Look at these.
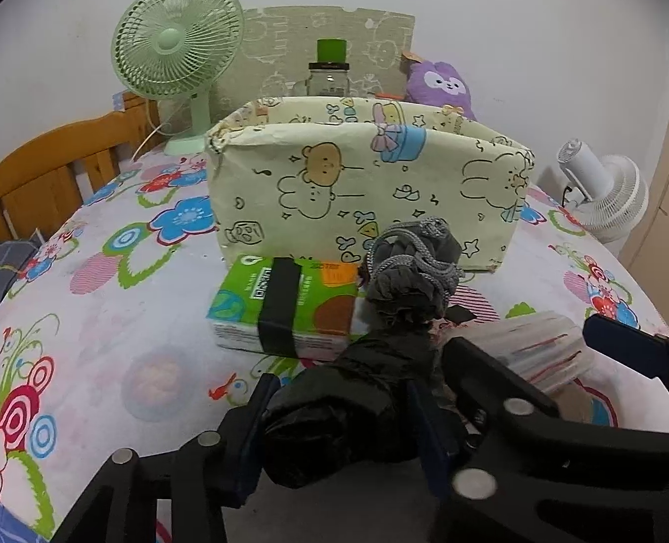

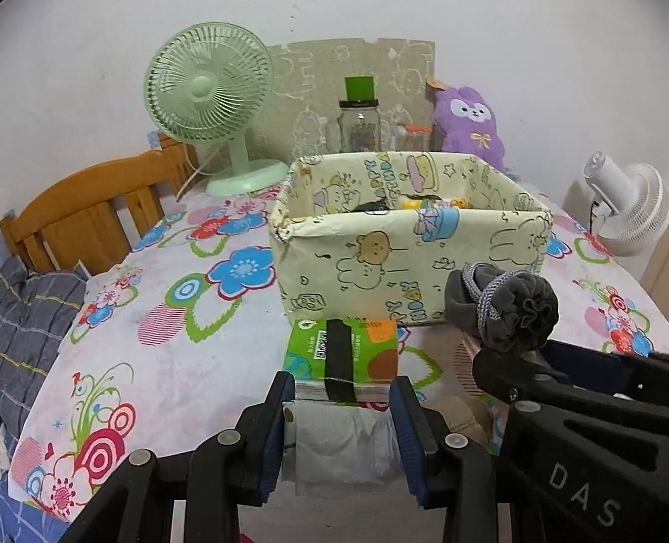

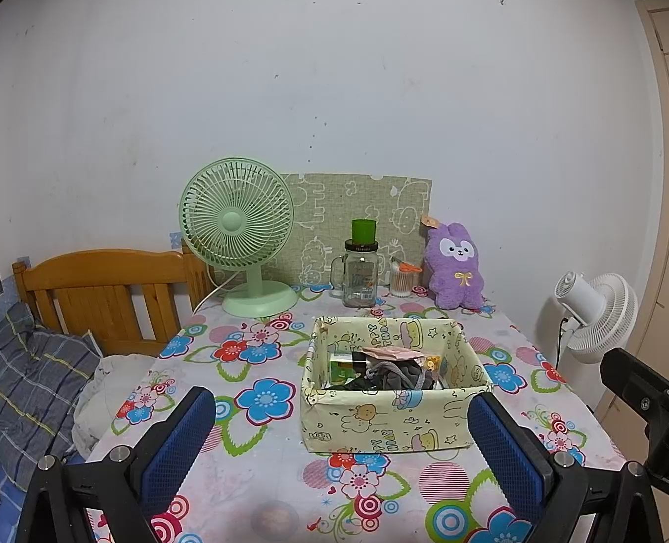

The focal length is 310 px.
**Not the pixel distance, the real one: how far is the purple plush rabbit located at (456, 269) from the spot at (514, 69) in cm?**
62.3 centimetres.

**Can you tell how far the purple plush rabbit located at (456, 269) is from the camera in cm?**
65.6 centimetres.

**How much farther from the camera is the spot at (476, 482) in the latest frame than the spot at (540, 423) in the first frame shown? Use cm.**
19.3 centimetres.

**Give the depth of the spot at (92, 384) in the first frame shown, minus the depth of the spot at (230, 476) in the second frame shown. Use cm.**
6.5 centimetres.

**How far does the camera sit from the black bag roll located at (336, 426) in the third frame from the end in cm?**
7.5 centimetres.

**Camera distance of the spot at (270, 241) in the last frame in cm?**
55.0 centimetres.

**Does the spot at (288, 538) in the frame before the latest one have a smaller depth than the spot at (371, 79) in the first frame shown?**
Yes.

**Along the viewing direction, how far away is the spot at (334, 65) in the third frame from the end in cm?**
42.9 centimetres.

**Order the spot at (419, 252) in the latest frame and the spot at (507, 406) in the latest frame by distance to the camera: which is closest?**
The spot at (507, 406) in the latest frame.

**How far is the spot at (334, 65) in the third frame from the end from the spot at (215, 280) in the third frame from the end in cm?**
43.2 centimetres.

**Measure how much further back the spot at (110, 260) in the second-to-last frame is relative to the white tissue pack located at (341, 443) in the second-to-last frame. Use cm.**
68.0 centimetres.

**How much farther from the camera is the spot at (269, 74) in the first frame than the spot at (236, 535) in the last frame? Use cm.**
35.5 centimetres.

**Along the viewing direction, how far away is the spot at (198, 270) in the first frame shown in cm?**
20.6 centimetres.

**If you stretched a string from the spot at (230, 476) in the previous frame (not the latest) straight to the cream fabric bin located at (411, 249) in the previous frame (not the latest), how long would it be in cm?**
15.6 centimetres.

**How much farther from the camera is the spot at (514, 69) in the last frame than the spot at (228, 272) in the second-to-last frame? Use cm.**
28.7 centimetres.

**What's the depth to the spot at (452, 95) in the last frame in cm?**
64.2 centimetres.

